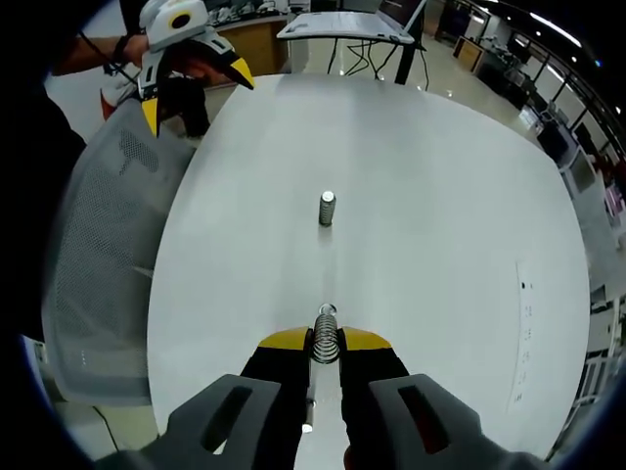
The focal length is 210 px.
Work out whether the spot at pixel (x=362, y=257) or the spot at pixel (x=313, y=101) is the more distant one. spot at pixel (x=313, y=101)
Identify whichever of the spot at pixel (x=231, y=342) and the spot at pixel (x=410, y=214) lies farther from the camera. spot at pixel (x=410, y=214)
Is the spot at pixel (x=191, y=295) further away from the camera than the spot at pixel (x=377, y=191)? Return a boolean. false
